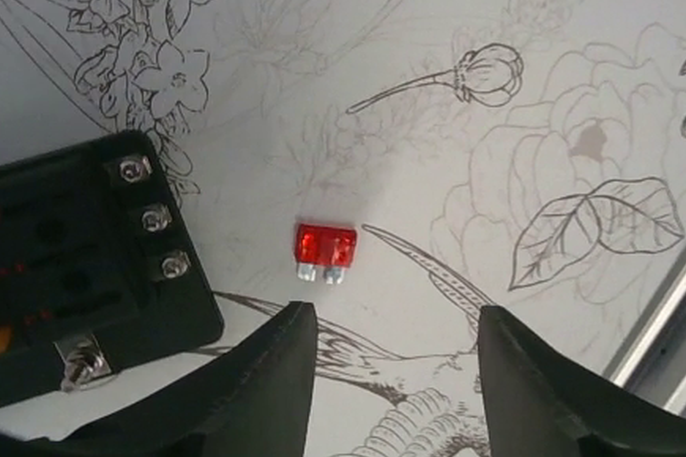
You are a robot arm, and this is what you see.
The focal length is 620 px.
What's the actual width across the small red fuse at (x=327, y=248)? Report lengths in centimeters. My estimate is 1.8 cm.
